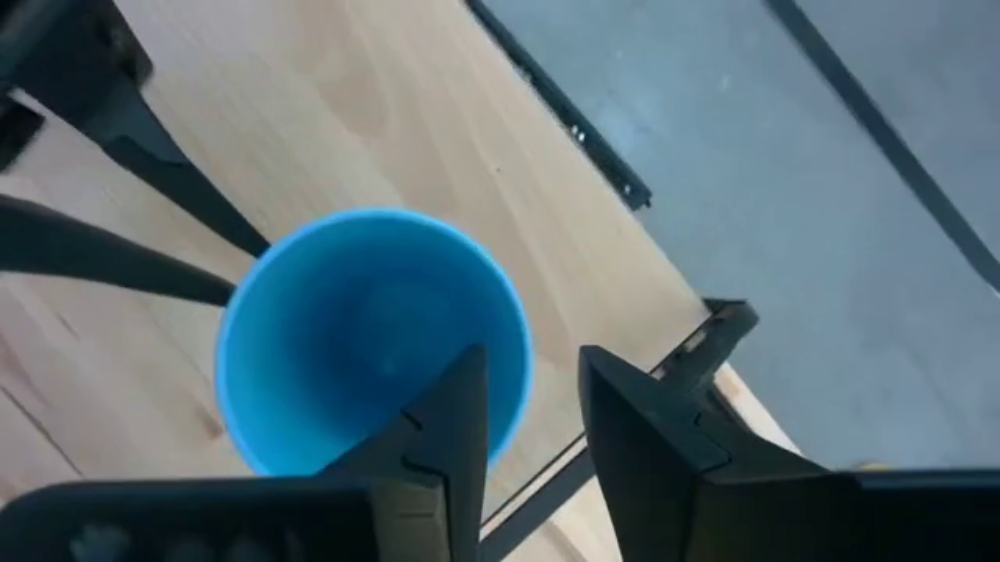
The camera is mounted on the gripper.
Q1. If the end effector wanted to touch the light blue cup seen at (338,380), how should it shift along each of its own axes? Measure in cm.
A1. 6.9 cm to the left; 4.5 cm down; 6.7 cm forward.

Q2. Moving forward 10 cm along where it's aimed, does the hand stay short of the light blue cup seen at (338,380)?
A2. No.

